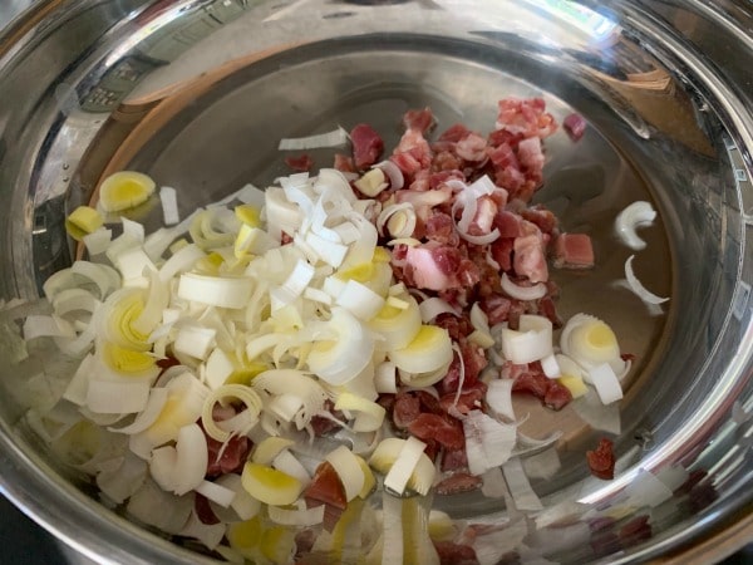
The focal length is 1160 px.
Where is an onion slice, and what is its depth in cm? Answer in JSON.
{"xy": [640, 286], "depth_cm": 38.1}
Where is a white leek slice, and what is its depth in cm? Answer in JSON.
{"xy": [172, 413], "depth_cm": 33.3}
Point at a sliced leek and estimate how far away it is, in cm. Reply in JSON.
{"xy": [270, 485], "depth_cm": 32.4}
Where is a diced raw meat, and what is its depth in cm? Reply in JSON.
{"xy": [438, 431], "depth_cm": 34.3}
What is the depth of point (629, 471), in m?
0.346
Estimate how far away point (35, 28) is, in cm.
37.7
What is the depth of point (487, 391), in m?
0.356
